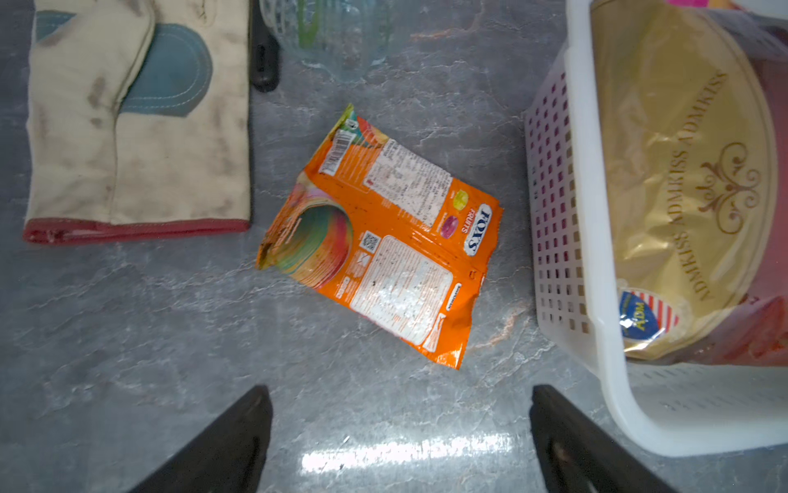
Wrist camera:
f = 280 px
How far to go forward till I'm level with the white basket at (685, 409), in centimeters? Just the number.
3.4
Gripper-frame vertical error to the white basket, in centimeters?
5.6 down
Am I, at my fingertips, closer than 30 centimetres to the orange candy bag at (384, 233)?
Yes
